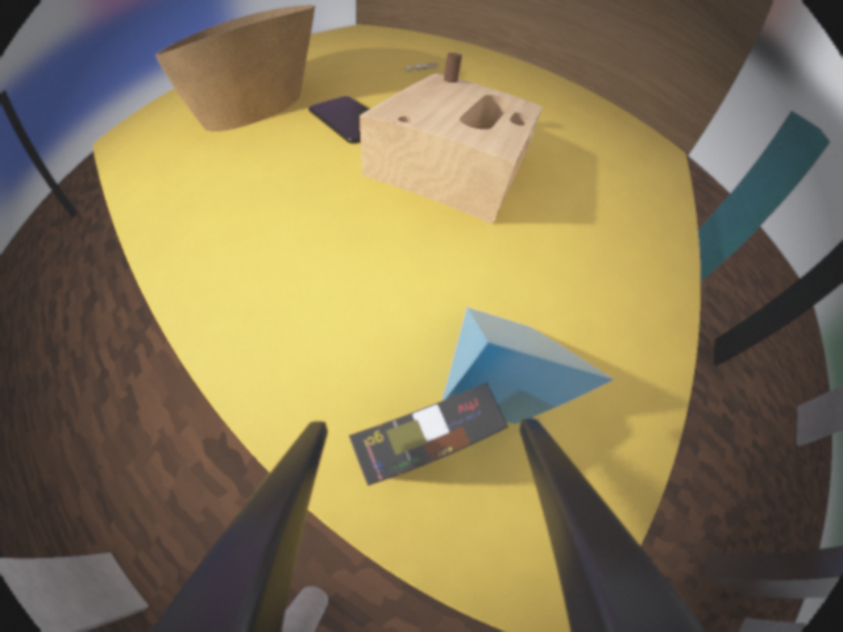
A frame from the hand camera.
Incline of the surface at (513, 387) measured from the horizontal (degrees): 90 deg
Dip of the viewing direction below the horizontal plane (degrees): 62 deg
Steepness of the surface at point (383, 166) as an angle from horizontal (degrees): 90 deg
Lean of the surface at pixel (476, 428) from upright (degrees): 90 deg
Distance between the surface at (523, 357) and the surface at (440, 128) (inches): 8.6 inches
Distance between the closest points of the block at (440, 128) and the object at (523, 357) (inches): 3.9 inches
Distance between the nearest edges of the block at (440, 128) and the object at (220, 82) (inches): 7.8 inches
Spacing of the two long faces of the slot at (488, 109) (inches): 1.3 inches
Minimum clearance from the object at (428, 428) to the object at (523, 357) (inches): 0.2 inches
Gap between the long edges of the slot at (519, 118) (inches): 0.7 inches
